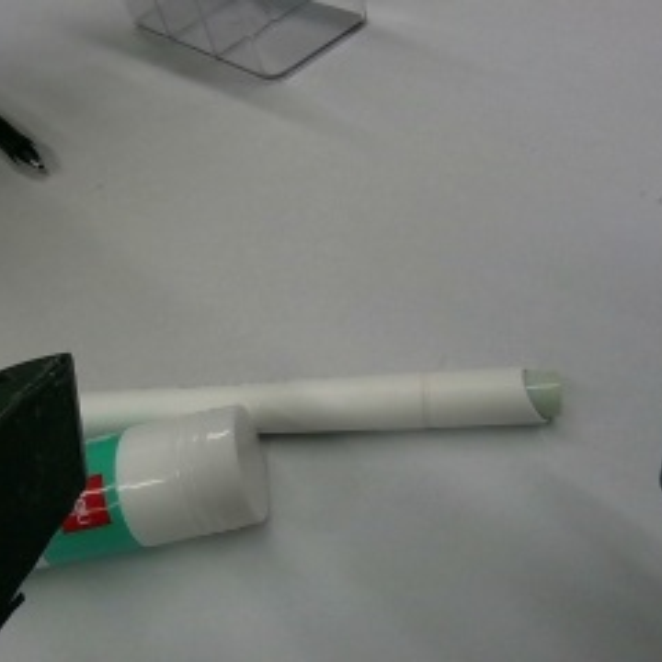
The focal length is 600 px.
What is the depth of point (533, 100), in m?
0.207
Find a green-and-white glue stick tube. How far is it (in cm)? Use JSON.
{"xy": [177, 481], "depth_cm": 11.9}
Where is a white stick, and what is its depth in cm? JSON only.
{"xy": [508, 395], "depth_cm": 13.5}
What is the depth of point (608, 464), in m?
0.125
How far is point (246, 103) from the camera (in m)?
0.247
